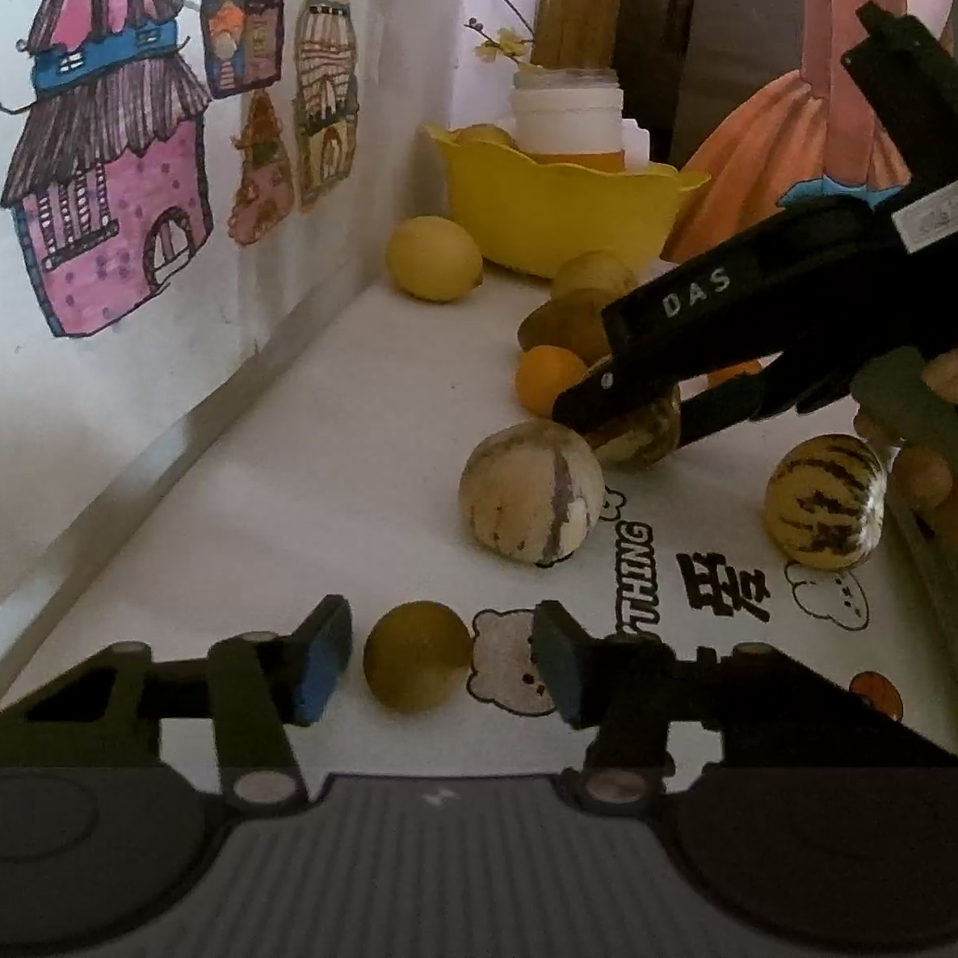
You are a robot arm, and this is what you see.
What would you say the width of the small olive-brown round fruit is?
0.029m

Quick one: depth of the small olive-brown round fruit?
0.141m

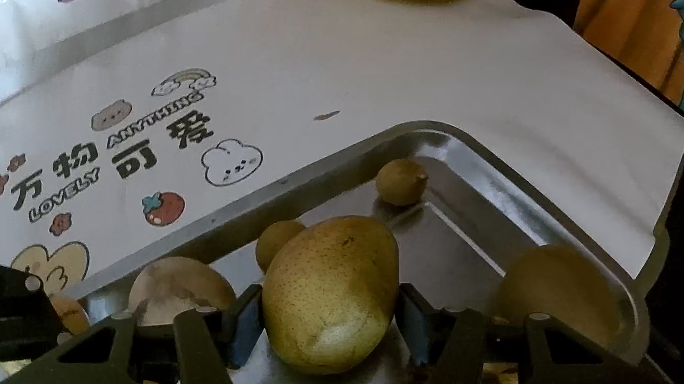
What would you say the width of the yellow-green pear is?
0.046m

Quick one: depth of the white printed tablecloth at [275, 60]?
0.324m

